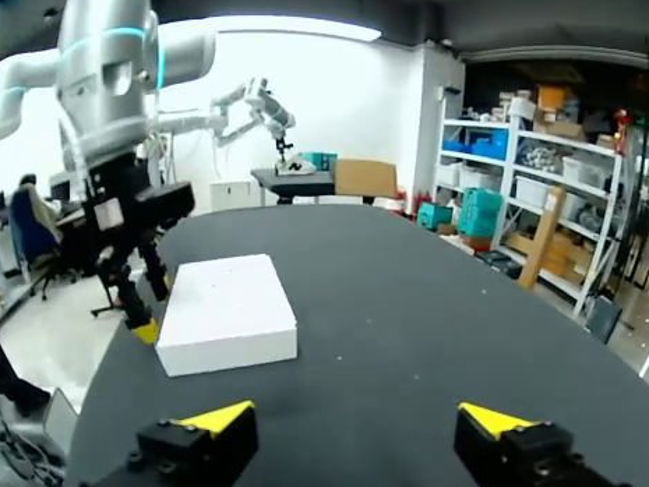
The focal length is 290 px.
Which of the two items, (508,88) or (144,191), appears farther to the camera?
(508,88)

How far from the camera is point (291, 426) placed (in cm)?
20.7

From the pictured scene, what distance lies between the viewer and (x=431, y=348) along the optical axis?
1.012 feet

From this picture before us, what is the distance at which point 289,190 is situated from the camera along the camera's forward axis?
157.5 cm

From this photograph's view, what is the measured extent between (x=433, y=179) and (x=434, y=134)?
632 mm

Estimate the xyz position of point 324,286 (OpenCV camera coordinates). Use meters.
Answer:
(0.000, 0.067, 0.451)

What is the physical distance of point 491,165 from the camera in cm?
287.9

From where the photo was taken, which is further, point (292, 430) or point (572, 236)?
point (572, 236)

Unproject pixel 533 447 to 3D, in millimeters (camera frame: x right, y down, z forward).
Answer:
(57, 53, 49)

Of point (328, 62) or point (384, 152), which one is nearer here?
point (328, 62)

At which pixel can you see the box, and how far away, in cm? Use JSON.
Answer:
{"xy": [228, 310], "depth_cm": 30.5}

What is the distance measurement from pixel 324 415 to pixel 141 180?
279mm

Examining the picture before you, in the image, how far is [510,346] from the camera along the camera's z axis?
303 millimetres

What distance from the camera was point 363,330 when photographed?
0.344m

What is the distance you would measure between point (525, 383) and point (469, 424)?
0.249m

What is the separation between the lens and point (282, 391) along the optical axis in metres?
0.245

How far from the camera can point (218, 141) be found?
2.225m

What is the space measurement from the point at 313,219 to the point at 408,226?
0.909ft
